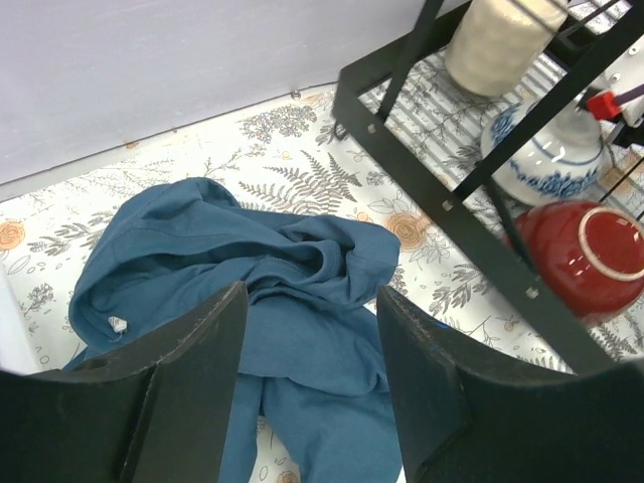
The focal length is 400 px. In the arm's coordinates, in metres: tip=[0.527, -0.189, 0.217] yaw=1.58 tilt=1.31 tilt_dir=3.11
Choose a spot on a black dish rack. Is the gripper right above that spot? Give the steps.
Black dish rack: at (539, 304)
Spot straight below the gripper: (289, 347)
Error right in the image: about 0.193 m
Error up in the image: about 0.039 m
Image right, in the arm's axes = (cos(yaw), sin(yaw)) = (cos(1.58), sin(1.58)) = (-0.009, 1.000)
Image up, in the arm's axes = (-sin(yaw), cos(yaw)) = (-1.000, -0.009)
Move = error right * image right + error up * image up = 0.193 * (-0.009, 1.000) + 0.039 * (-1.000, -0.009) = (-0.041, 0.193) m
Goal = tip + move = (0.527, -0.189) + (-0.041, 0.193) = (0.486, 0.004) m
Length of the move = sqrt((-0.041)^2 + 0.193^2) = 0.197 m
Lined up (within 0.02 m)? 0.197 >= 0.02, so no
